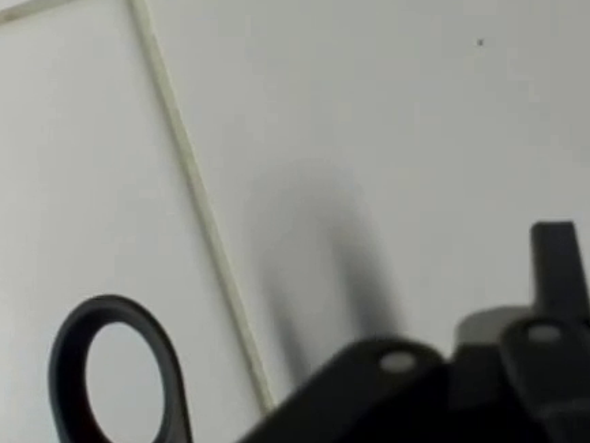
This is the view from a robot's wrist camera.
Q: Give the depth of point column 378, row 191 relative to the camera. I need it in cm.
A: Maybe 20.5 cm.
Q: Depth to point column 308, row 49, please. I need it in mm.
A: Point column 308, row 49 sits about 207 mm away.
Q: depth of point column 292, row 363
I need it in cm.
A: Around 21.2 cm.
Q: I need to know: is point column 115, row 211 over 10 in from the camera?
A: No.
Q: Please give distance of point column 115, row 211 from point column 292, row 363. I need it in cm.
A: Straight line: 4.9 cm.
